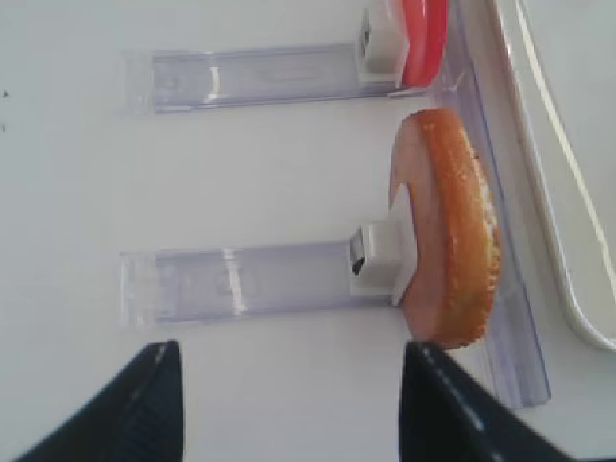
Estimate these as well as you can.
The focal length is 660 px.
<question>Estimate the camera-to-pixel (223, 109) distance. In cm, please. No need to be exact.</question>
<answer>Looks like 34cm.</answer>
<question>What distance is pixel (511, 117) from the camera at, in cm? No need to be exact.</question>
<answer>35cm.</answer>
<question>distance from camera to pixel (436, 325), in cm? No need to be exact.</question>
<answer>Roughly 24cm from the viewpoint.</answer>
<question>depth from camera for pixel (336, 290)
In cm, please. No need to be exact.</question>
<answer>That's 31cm.</answer>
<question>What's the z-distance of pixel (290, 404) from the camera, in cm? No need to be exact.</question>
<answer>Estimated at 29cm.</answer>
